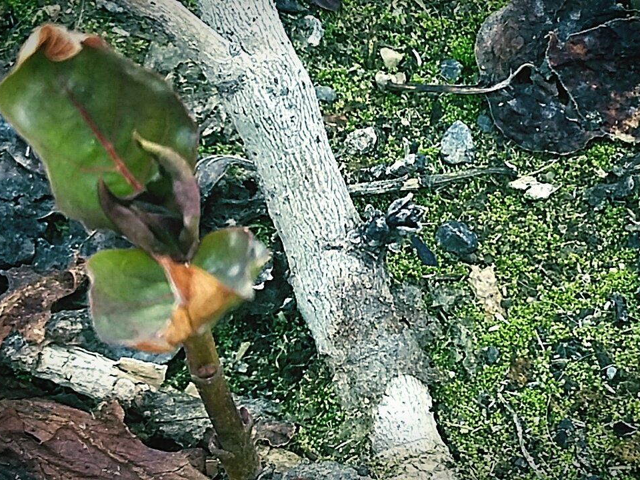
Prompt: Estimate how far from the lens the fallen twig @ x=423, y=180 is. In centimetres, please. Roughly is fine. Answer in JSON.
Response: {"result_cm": 34}

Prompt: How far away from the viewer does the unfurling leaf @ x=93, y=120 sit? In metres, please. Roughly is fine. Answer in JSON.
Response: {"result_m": 0.22}

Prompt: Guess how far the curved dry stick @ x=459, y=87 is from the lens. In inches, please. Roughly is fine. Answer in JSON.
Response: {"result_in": 14}

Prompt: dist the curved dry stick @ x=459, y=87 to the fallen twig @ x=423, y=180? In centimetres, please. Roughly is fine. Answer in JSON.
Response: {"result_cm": 3}

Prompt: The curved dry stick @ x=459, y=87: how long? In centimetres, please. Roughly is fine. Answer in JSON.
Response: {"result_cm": 4}

